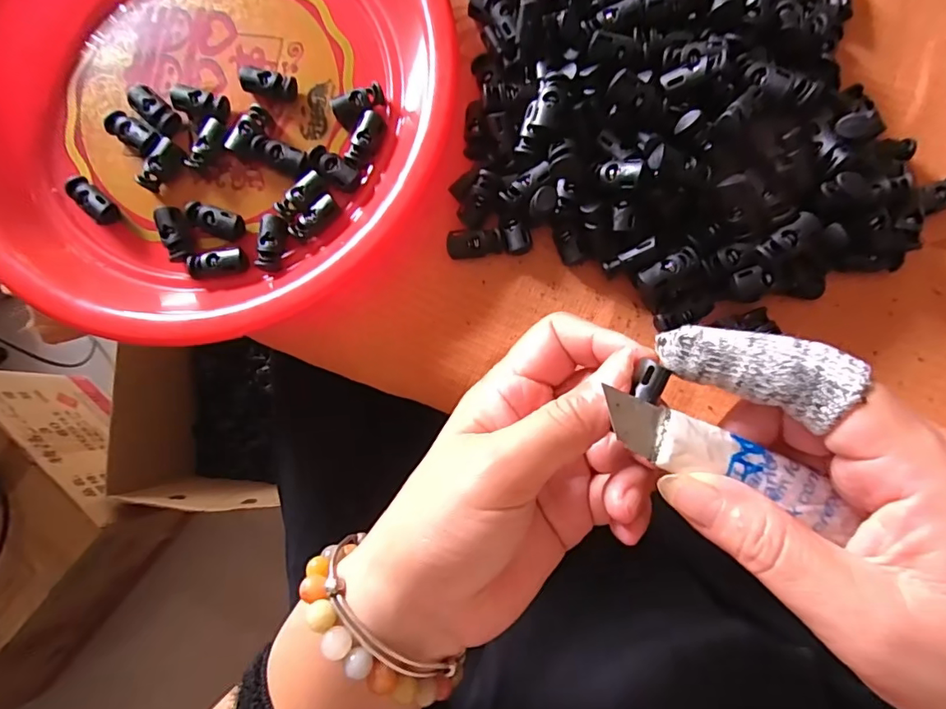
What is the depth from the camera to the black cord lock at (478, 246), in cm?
25.2
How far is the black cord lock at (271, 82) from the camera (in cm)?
26.5
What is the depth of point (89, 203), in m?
0.261
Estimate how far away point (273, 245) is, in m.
0.252
